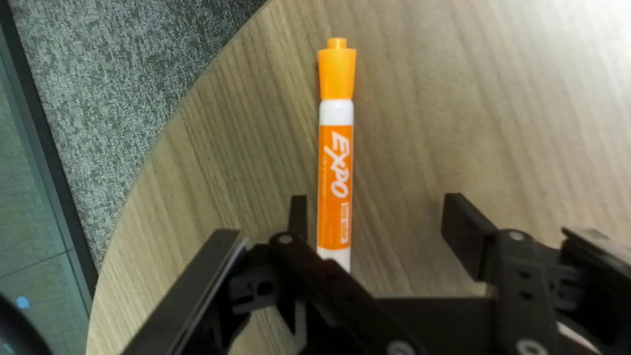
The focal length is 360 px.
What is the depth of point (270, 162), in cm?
20.6
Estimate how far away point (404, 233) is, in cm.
18.8
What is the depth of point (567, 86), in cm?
15.4
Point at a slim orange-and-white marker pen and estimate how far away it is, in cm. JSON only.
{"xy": [336, 57], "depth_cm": 17.6}
